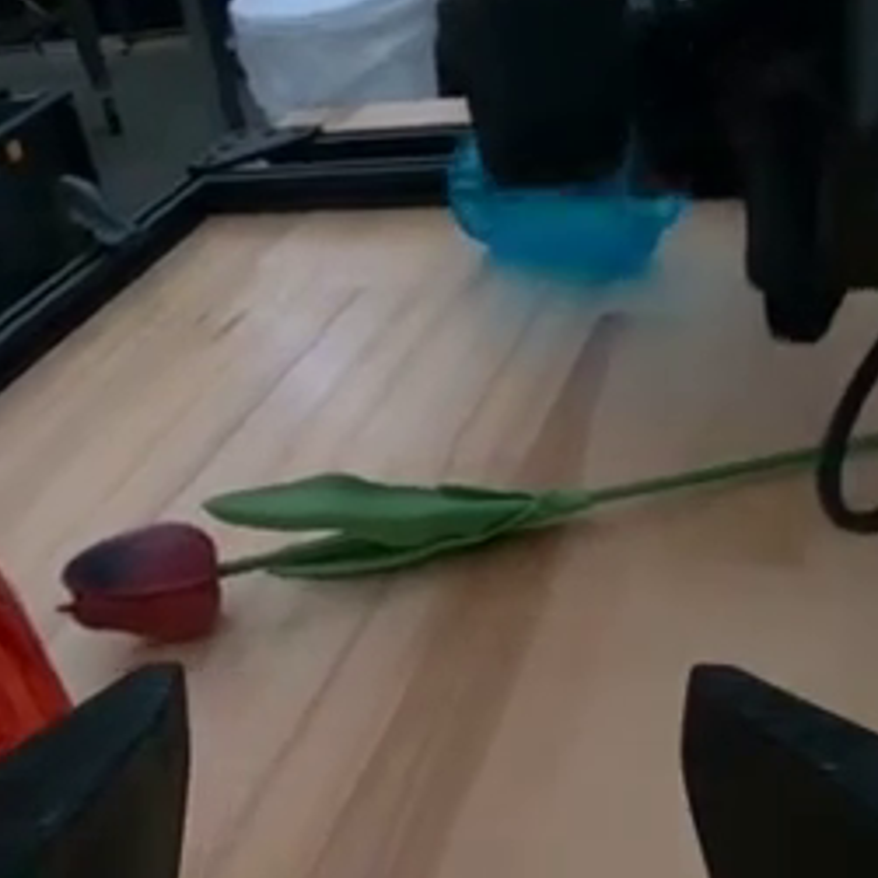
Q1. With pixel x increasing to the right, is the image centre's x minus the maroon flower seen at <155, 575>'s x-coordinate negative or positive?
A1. positive

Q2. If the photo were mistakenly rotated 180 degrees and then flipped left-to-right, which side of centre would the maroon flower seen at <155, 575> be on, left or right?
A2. left

